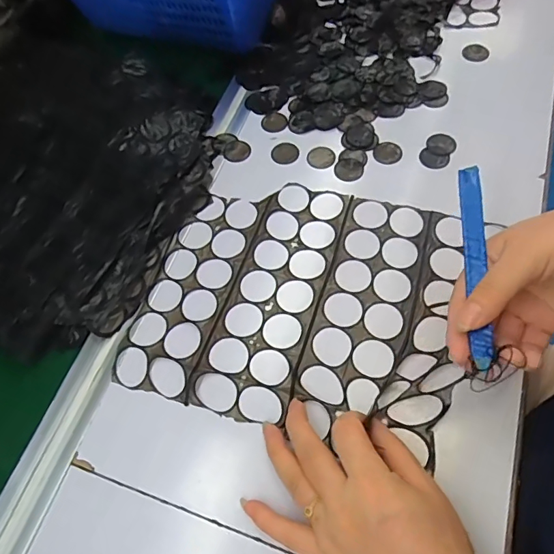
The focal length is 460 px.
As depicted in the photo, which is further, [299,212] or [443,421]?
[299,212]

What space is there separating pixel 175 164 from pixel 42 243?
136mm

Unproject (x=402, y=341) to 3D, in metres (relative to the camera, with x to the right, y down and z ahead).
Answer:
(0.098, 0.051, 0.359)

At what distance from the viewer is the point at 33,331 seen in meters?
0.379

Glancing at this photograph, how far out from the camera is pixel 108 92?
463mm

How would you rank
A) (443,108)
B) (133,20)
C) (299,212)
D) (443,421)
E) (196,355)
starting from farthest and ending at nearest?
1. (133,20)
2. (443,108)
3. (299,212)
4. (196,355)
5. (443,421)

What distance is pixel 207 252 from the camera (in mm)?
413

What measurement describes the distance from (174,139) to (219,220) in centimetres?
9.1

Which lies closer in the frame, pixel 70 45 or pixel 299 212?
pixel 299 212

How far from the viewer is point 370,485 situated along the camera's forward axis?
260 mm

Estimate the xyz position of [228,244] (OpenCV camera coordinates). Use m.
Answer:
(-0.044, -0.029, 0.415)

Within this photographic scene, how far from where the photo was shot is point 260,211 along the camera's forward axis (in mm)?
432

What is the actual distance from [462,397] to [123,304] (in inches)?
10.93

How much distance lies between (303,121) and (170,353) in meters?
0.271

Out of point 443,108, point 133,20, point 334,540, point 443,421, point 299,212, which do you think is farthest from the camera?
point 133,20

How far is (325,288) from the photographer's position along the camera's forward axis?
38.6 cm

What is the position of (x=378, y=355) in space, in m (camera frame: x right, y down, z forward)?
(0.079, 0.061, 0.356)

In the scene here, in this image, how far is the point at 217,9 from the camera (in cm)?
47.2

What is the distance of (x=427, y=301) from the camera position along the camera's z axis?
1.228 feet

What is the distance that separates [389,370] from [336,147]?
0.230 metres

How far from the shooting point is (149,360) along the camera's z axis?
0.369 m

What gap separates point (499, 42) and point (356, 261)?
33.2 centimetres

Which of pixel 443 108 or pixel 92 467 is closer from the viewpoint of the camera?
pixel 92 467
